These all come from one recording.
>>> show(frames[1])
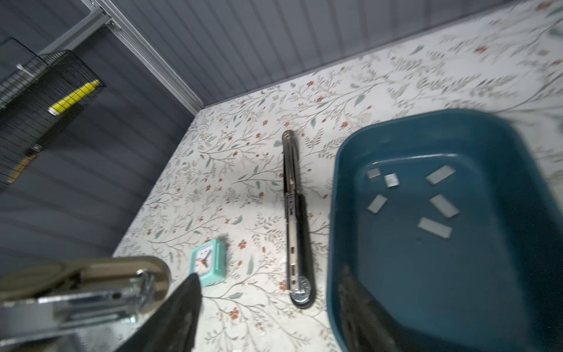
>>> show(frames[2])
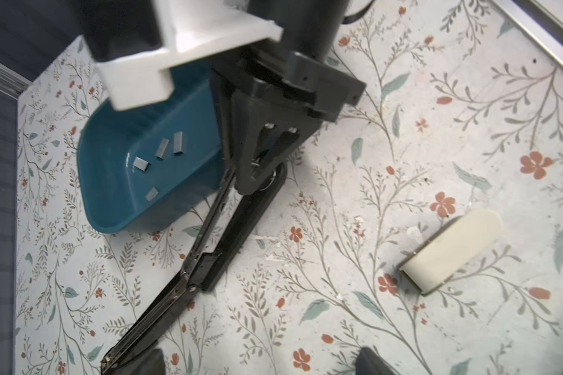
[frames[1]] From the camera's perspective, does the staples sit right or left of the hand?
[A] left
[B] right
[B]
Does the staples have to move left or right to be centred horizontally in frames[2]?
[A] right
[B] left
[A]
